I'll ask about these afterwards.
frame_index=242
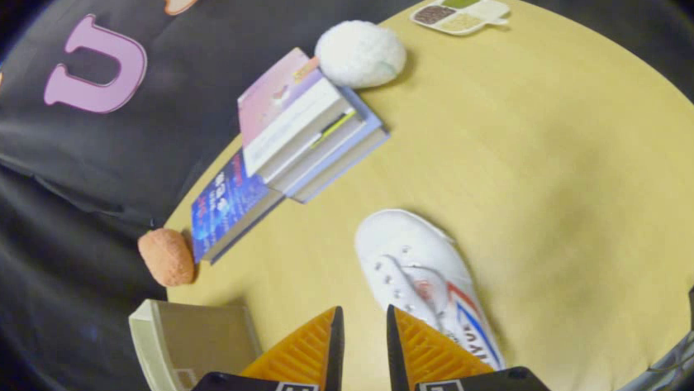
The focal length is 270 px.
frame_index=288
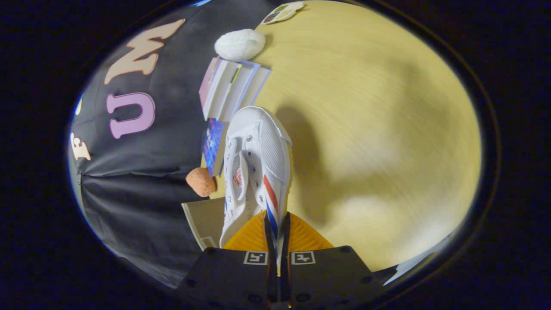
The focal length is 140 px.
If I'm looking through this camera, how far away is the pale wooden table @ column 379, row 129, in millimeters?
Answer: The camera is 144 mm from the pale wooden table @ column 379, row 129.
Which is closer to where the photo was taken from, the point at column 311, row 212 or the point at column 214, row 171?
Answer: The point at column 311, row 212, by the look of it.
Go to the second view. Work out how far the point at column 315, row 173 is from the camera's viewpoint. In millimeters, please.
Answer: It's 221 mm away.
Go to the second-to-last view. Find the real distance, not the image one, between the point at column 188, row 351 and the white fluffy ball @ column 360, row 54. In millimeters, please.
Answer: I'd say 495 mm.
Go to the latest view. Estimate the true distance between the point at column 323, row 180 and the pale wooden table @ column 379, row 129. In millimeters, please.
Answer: Roughly 121 mm in a straight line.
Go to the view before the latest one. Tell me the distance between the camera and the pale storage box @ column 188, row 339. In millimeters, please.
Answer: The pale storage box @ column 188, row 339 sits about 259 mm away.
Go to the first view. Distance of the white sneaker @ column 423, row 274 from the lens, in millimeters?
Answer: Its depth is about 245 mm.
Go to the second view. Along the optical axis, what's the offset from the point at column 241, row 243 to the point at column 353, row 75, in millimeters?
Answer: It's 65 mm farther away.
